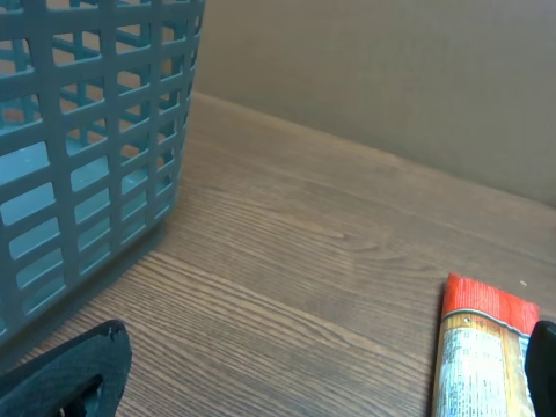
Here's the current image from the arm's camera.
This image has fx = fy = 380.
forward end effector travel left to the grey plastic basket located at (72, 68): 4.3in
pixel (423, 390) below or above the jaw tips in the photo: below
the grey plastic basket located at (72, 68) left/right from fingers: 4.5in to the left
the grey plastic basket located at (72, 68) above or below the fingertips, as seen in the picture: above
